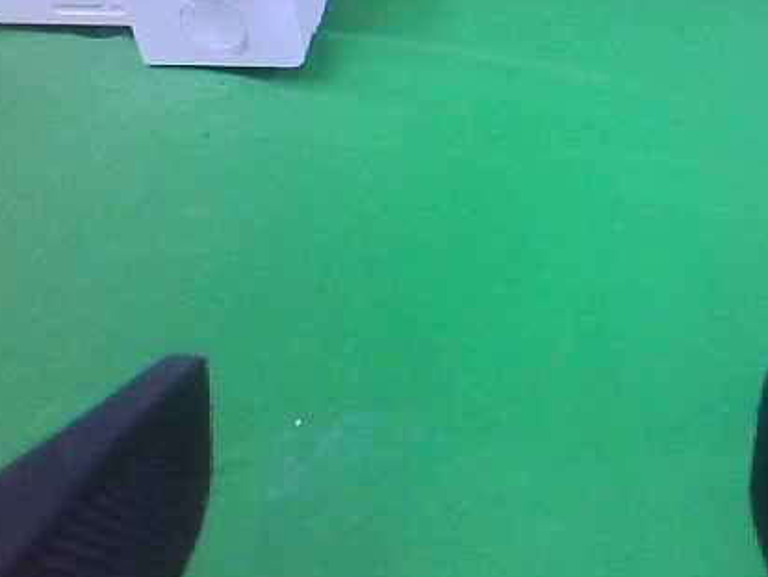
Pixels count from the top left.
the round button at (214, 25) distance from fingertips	44.4 centimeters
